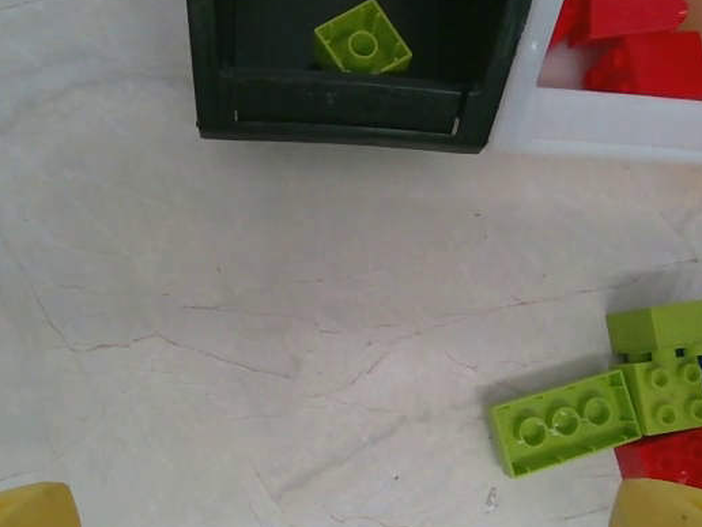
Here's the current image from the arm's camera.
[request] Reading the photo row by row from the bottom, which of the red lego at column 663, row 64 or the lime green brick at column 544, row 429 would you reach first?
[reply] The lime green brick
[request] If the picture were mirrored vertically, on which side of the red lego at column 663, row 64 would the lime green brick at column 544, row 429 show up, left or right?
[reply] Left
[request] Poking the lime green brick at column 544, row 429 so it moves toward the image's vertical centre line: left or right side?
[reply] Right
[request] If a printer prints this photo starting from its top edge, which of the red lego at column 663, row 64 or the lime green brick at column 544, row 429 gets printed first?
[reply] The red lego
